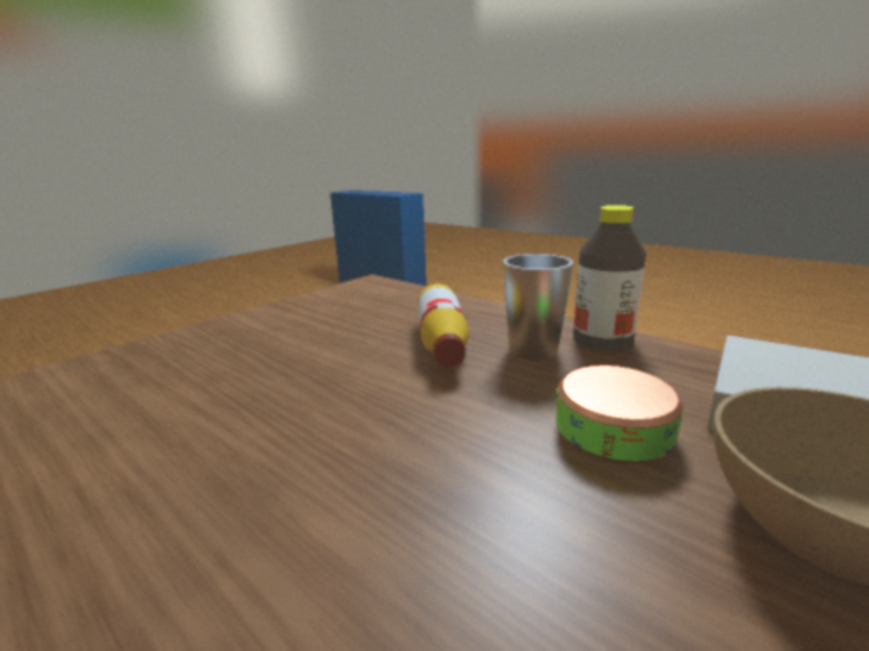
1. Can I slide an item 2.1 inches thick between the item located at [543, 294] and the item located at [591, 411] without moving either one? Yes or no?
yes
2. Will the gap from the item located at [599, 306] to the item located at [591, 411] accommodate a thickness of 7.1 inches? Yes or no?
no
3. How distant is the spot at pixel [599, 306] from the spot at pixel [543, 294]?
2.9 inches
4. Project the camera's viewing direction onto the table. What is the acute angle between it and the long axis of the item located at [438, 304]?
4 deg
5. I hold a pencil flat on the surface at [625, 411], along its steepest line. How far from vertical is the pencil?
88 deg
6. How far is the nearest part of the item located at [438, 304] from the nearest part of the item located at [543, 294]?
1.6 inches
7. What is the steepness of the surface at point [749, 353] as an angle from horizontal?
0 deg
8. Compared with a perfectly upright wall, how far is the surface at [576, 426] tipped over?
0 deg
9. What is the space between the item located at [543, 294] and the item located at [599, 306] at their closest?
0.7 inches
